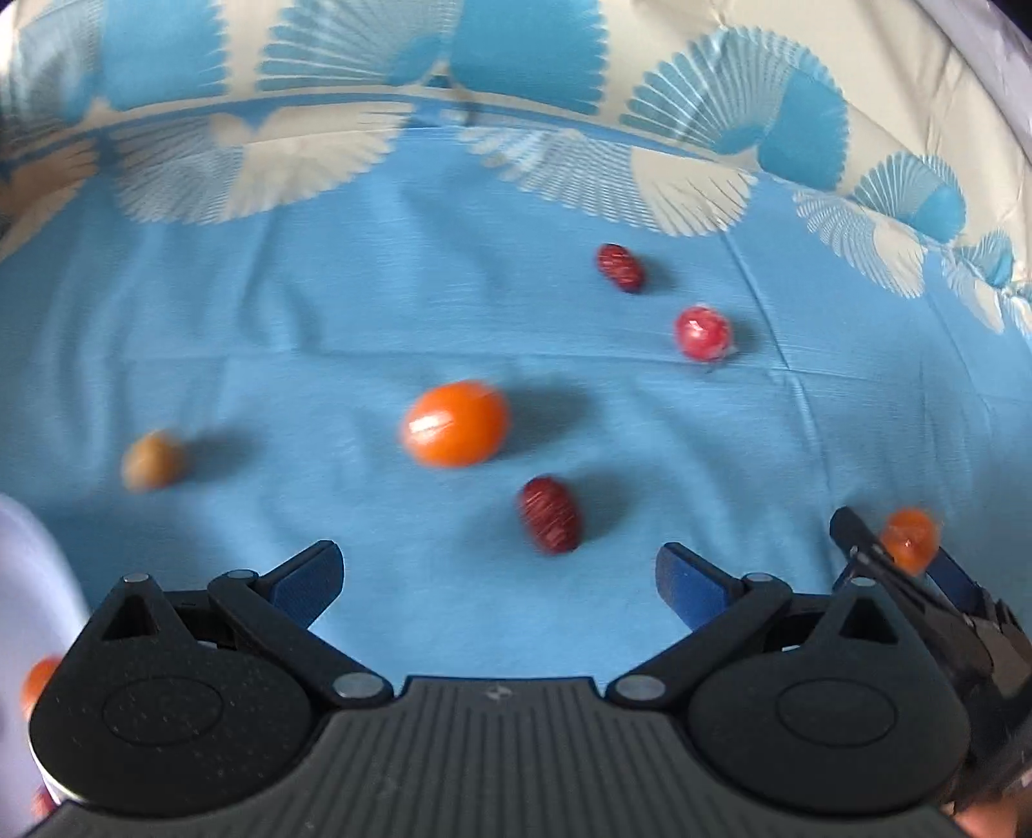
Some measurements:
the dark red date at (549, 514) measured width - 2.1 cm
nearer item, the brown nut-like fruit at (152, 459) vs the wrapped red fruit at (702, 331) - The brown nut-like fruit
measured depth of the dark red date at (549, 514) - 17.7 cm
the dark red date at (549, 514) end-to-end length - 3.2 cm
